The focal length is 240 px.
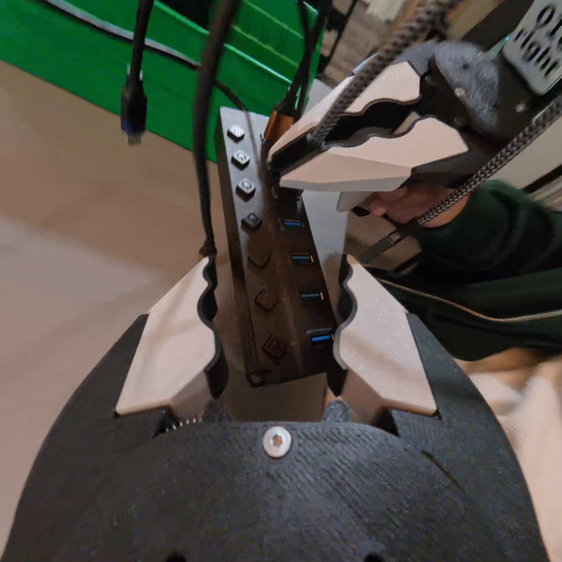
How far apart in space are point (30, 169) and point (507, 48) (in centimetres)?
32.9

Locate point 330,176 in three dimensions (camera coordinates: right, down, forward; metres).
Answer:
(0.024, -0.051, 0.115)

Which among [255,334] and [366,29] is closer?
[255,334]

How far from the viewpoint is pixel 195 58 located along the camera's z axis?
0.170m

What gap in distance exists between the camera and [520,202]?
0.761ft

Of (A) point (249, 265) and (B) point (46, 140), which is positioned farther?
(B) point (46, 140)

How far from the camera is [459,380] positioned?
6.7 centimetres

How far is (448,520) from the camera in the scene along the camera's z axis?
4.0cm

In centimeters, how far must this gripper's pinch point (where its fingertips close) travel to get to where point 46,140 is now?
21.9

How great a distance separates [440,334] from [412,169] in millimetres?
181

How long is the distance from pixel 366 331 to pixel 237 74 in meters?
0.202

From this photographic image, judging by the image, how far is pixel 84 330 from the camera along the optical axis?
145mm

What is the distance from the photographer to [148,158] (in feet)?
0.727

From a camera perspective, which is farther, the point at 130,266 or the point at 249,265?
the point at 130,266

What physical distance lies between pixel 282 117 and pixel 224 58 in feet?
0.248

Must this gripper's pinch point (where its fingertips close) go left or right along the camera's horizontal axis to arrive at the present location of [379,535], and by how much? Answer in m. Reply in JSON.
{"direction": "right", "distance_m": 0.016}

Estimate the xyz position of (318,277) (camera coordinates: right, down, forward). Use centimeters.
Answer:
(2.0, -0.2, 12.5)

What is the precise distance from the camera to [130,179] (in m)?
0.204

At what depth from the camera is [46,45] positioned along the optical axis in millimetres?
191

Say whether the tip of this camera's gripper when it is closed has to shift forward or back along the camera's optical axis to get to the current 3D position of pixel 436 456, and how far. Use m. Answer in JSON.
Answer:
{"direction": "back", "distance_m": 0.101}

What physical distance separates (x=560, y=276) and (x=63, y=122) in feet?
1.418

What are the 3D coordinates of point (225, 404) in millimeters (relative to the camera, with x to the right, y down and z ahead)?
(-36, 82, 156)

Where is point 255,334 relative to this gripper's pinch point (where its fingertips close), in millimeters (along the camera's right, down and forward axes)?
(-12, 38, -48)

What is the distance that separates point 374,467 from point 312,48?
15.4 centimetres

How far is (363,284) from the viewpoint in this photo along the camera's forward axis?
107 millimetres

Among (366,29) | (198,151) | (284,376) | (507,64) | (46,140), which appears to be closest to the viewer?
(198,151)

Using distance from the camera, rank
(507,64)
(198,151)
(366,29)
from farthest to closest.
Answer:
(366,29) > (507,64) > (198,151)
